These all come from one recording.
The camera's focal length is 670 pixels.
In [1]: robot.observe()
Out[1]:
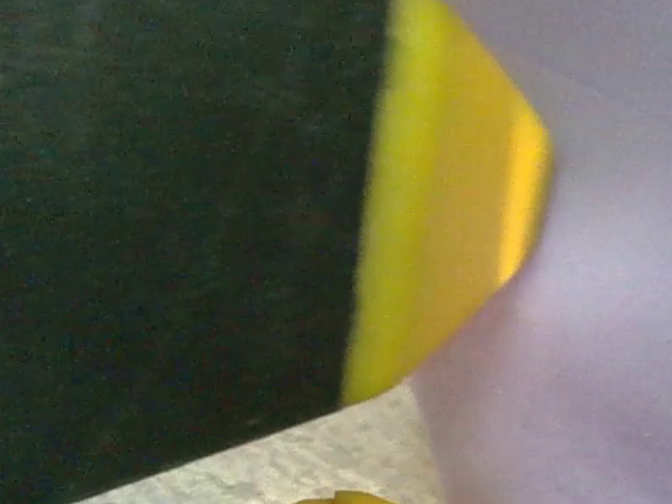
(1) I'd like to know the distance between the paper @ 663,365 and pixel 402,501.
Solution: My estimate is 4.5 cm.
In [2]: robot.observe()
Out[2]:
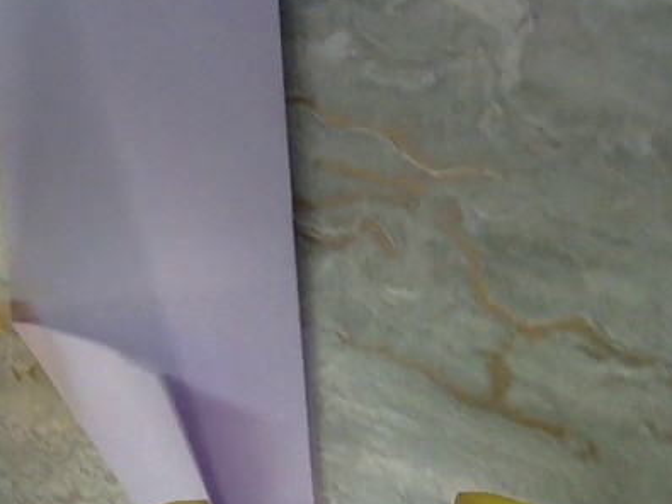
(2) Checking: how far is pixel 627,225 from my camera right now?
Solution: 9.5 cm.
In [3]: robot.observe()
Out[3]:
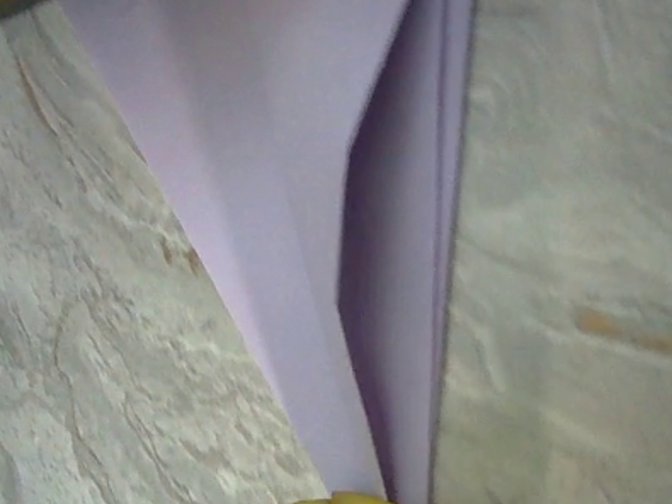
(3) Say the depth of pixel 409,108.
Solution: Looks like 8.1 cm.
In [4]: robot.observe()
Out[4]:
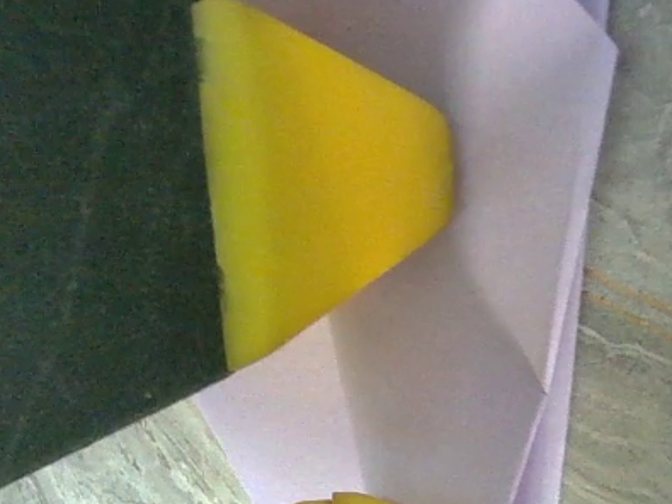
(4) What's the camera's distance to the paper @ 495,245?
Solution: 8.8 cm from the camera.
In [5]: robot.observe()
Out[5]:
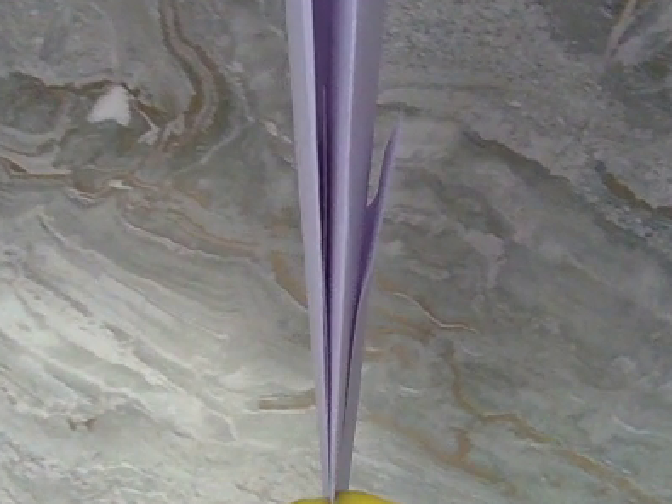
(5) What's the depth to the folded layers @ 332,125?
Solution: Looks like 9.2 cm.
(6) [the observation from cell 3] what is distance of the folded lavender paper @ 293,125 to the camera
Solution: About 9.4 cm.
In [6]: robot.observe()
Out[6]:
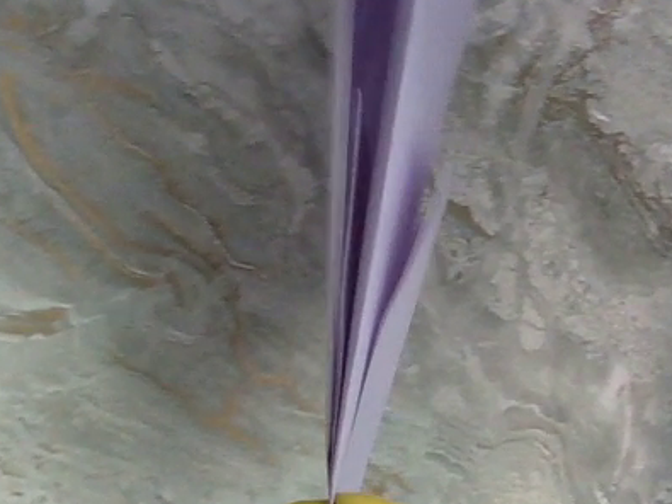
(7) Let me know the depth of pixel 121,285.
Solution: Maybe 14.6 cm.
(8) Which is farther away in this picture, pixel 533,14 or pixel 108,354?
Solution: Pixel 533,14 sits farther back.
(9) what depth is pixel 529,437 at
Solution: It's 21.0 cm away.
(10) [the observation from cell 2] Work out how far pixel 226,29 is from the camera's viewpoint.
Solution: Around 13.1 cm.
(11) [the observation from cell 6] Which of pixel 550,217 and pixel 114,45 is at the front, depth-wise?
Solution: Pixel 114,45 is closer to the camera.
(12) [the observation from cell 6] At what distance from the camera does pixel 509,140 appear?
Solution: It's about 20.5 cm away.
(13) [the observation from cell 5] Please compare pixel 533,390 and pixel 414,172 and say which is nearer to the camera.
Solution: Going with pixel 533,390.
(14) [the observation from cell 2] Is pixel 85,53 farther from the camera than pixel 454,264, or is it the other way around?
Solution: Pixel 85,53 lies farther out.
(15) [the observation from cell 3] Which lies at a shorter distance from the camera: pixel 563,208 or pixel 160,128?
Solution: Going with pixel 563,208.
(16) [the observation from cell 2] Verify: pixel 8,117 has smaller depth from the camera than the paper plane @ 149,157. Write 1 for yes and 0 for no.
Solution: 0
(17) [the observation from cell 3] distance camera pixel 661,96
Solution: Depth: 6.4 cm.
